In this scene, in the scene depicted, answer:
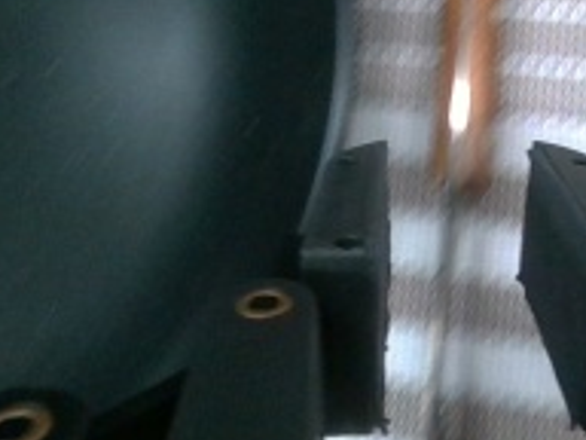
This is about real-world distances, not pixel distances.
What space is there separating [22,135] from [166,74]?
0.120 ft

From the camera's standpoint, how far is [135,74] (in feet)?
0.499

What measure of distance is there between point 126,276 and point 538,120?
0.092 metres

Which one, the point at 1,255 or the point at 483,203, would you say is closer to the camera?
the point at 483,203

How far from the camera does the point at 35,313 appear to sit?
0.499 ft

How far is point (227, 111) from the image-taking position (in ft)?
0.468

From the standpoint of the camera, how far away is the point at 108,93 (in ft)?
0.504

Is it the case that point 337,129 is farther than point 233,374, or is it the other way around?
point 337,129

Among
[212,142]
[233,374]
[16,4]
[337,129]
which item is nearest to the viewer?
[233,374]

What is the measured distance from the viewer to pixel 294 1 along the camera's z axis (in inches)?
5.24

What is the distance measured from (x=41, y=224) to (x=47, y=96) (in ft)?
0.096

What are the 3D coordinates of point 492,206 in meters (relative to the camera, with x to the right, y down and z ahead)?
(0.041, -0.003, 0.132)

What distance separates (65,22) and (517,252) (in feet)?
0.375

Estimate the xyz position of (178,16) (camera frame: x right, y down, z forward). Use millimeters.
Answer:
(-25, -45, 150)

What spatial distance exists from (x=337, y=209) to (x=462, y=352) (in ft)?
0.199

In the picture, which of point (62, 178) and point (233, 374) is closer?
point (233, 374)

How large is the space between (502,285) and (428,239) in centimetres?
1.7

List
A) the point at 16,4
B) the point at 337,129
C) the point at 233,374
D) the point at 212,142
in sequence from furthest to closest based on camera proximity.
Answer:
1. the point at 16,4
2. the point at 212,142
3. the point at 337,129
4. the point at 233,374

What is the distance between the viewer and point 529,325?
0.127 m

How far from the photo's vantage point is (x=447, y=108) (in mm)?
136

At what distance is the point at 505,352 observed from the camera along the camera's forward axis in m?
0.128

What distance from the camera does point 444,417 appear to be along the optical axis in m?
0.130

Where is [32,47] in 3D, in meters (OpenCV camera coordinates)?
(-0.060, -0.040, 0.162)
